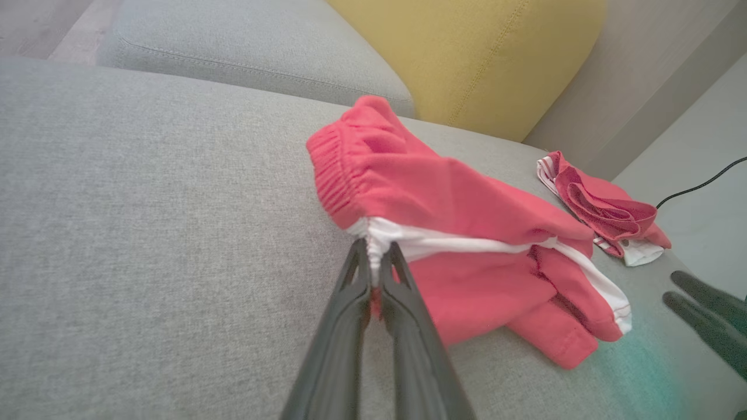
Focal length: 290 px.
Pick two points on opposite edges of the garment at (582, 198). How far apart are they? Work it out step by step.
Actual size: about 20.2 cm
Edges: (537, 169), (663, 250)
Size in the image = sqrt((663 - 537)^2 + (250 - 169)^2) = 150 px
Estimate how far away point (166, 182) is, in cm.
17.1
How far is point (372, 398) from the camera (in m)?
0.137
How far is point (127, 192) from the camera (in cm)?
15.7
